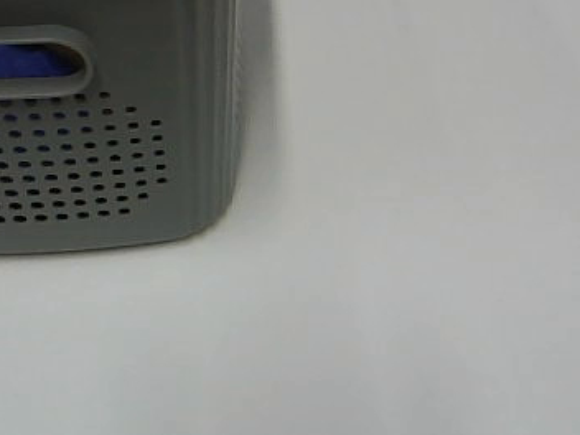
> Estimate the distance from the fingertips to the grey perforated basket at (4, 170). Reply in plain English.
From the end effector fingertips to the grey perforated basket at (4, 170) it is 29.3cm.
